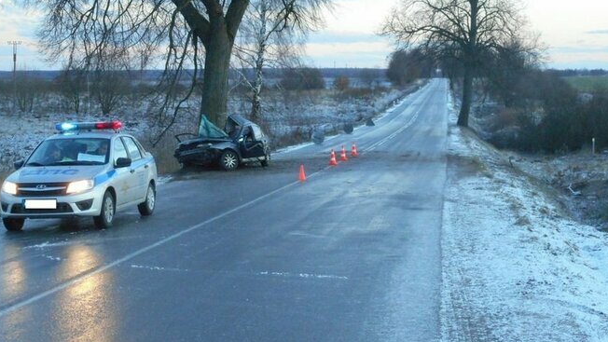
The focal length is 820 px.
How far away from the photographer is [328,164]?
28198 mm

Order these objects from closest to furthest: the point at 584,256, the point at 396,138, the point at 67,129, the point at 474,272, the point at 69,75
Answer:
the point at 474,272 < the point at 584,256 < the point at 67,129 < the point at 69,75 < the point at 396,138

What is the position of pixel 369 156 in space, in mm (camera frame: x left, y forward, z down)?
(-2639, 32948, -599)

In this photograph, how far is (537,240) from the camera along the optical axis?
1237cm

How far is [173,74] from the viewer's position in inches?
1120

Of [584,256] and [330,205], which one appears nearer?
[584,256]

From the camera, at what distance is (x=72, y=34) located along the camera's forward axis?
1011 inches

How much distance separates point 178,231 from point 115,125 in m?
2.68

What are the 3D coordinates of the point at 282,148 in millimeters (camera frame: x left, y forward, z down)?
(1035, 38832, -1057)

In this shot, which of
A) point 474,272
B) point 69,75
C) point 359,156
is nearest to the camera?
point 474,272

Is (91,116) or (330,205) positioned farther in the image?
(91,116)

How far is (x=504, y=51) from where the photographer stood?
50642 millimetres

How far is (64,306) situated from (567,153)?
44114mm

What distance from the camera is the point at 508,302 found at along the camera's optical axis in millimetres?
8268

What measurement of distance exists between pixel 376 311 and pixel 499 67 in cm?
4530

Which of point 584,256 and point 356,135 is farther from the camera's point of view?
point 356,135

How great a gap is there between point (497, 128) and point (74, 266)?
56.1 m

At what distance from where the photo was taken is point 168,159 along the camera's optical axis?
93.6 ft

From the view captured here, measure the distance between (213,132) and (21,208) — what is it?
14.3 metres

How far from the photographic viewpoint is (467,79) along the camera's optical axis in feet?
183

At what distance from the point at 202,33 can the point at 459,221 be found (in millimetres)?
16528

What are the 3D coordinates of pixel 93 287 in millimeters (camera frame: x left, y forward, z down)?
(2261, 8852, 1254)

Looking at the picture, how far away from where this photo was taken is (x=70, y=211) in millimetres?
12627
